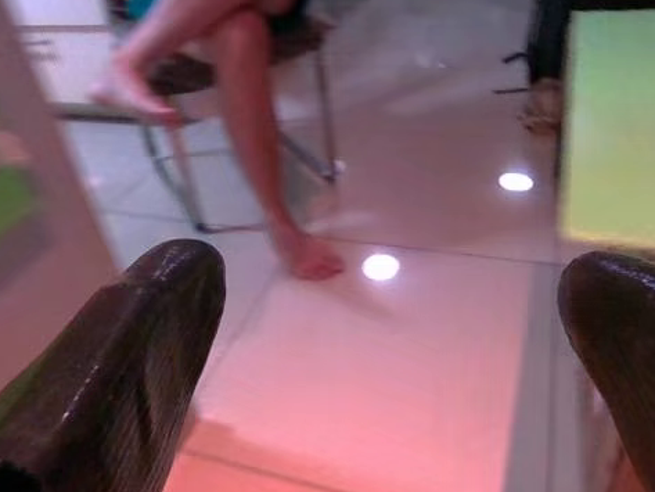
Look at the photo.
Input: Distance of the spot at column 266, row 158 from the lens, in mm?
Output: 1018 mm
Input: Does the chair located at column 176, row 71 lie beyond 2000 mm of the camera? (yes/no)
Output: No
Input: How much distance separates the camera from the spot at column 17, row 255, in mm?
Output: 552 mm
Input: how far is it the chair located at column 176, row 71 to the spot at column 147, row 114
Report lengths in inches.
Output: 8.5 in
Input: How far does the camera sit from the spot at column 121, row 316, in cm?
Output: 7.2 cm
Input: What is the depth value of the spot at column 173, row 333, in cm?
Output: 8.0 cm
